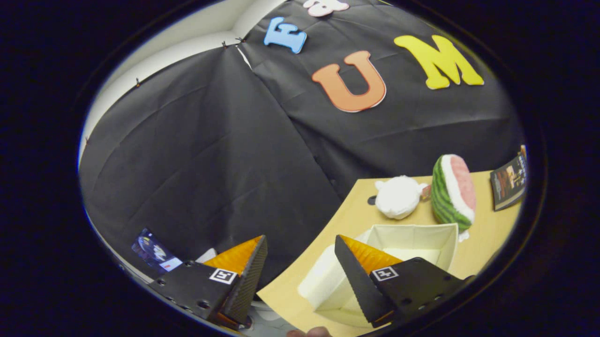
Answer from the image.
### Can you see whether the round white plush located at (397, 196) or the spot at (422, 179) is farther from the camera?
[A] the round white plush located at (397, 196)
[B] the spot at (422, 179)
[B] the spot at (422, 179)

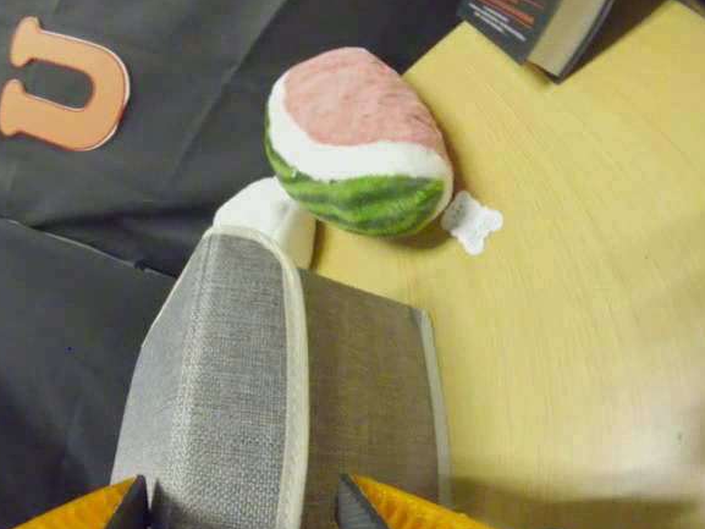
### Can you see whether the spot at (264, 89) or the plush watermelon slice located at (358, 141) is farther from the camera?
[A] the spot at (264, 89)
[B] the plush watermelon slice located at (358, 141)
[A] the spot at (264, 89)

